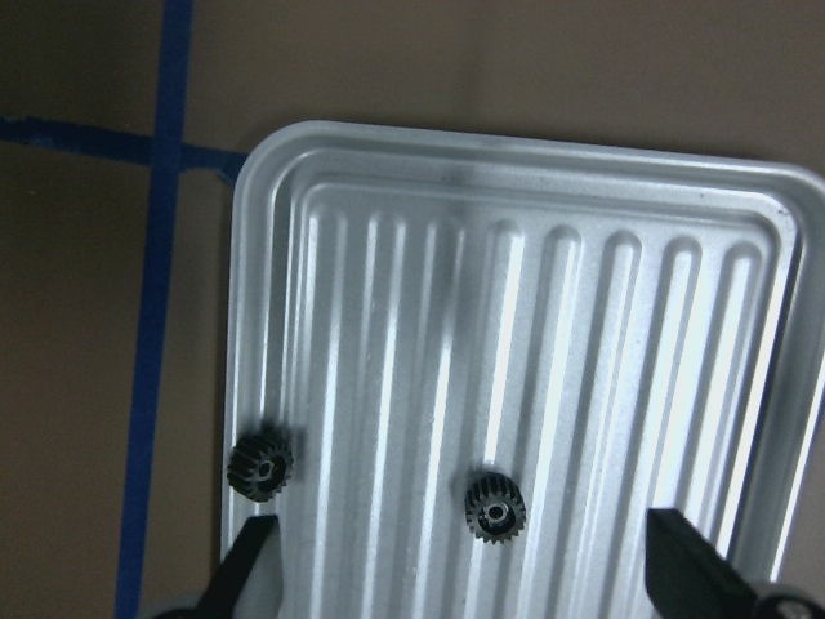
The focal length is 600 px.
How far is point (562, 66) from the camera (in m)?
0.197
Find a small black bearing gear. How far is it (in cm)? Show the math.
Location: (494, 503)
Edge pixels: (495, 473), (495, 542)
Span in the image = 542 − 473 = 69 px
True span ≈ 2.4 cm
Distance = focal length × true span ÷ span in the image = 600 × 2.4 ÷ 69 = 20.9 cm
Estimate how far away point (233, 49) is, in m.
0.199
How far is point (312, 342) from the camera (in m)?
0.217
